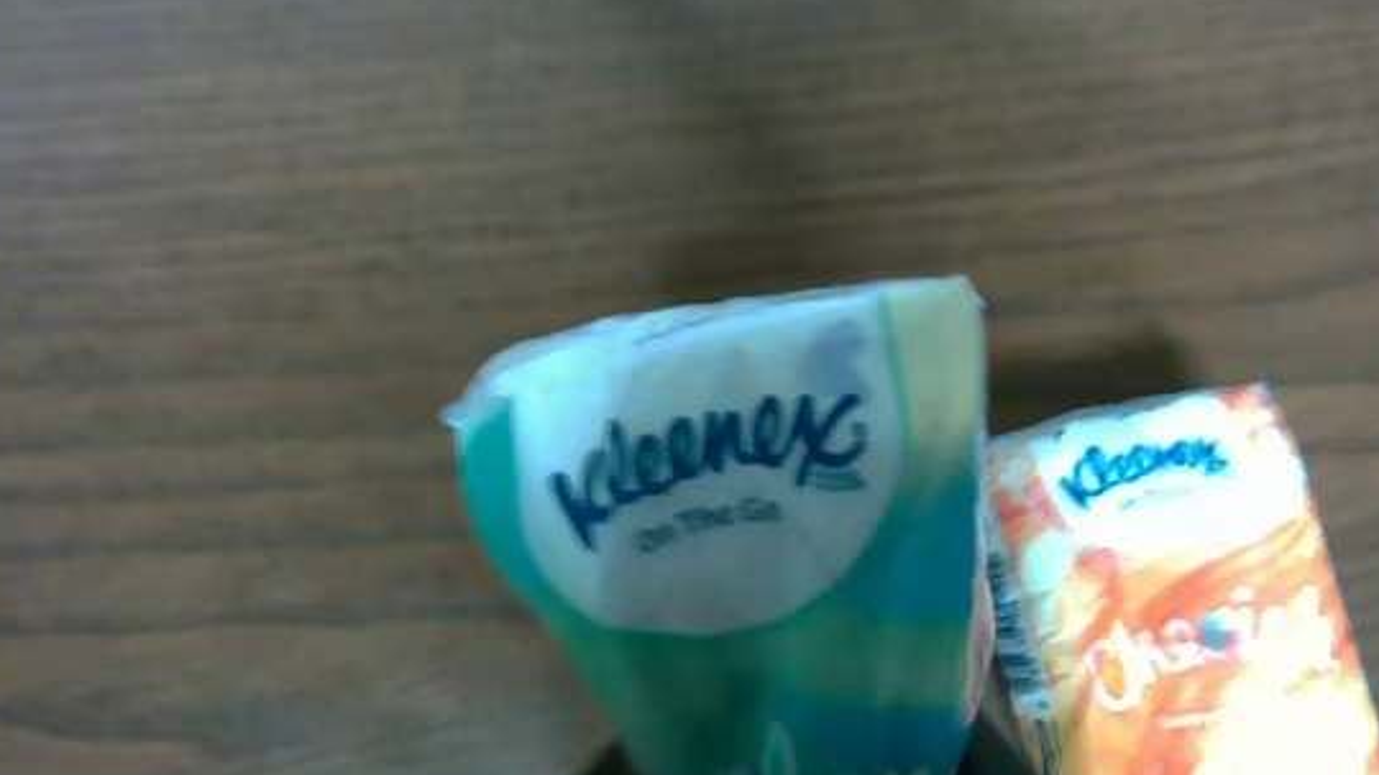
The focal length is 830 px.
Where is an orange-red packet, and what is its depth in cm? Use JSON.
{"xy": [1180, 653], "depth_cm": 13.2}
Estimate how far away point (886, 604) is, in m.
0.07
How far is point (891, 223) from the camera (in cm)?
17.4
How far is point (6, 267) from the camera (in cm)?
15.9
